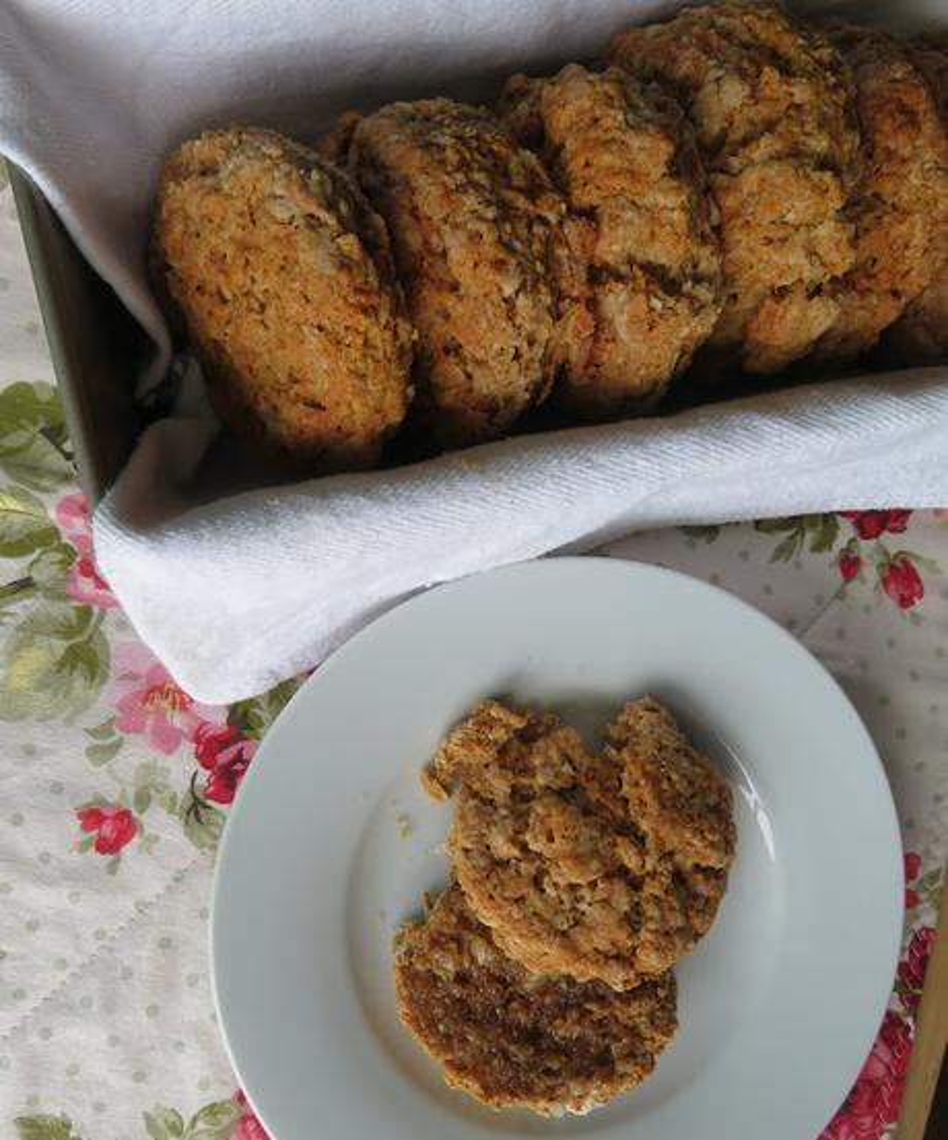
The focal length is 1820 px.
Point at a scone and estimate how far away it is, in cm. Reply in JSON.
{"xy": [623, 233], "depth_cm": 37.7}
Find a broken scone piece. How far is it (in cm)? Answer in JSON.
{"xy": [586, 840], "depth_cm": 41.0}
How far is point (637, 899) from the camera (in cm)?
41.2
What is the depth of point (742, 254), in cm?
38.9
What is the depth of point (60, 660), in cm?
42.9
